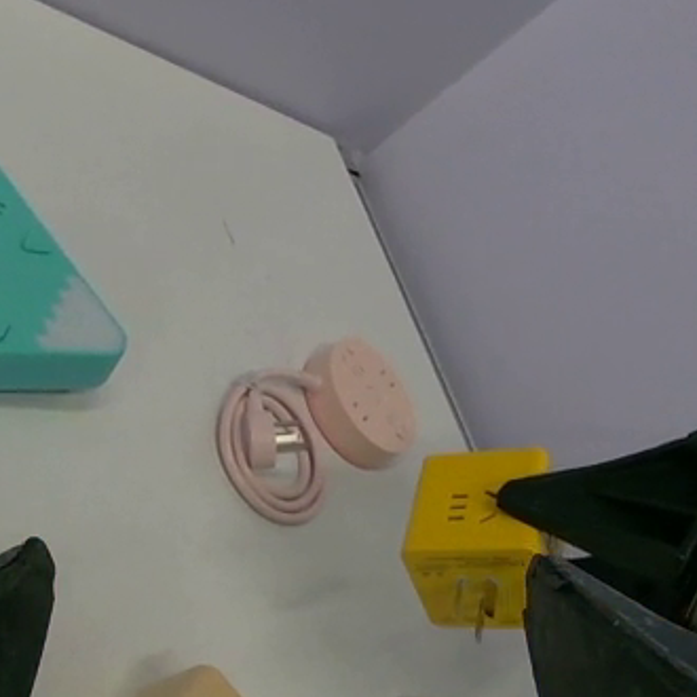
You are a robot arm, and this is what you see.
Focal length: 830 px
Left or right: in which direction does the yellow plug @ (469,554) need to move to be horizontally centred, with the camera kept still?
left
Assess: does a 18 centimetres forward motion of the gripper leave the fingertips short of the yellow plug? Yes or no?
no
